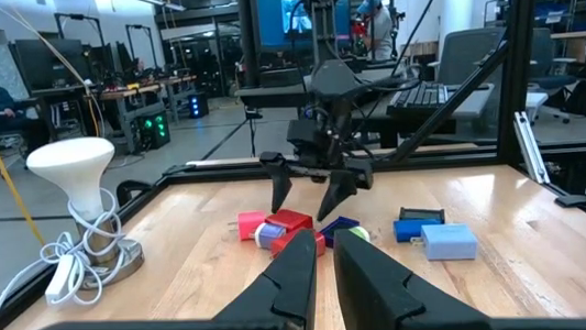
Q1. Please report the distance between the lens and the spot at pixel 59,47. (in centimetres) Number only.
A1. 390.3

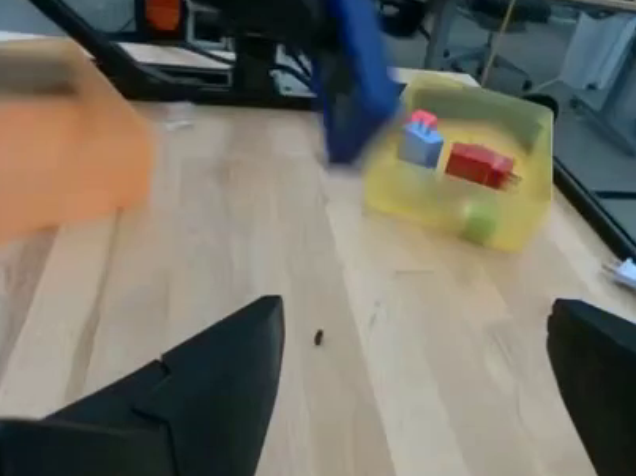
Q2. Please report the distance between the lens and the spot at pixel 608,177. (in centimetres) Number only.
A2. 249.6

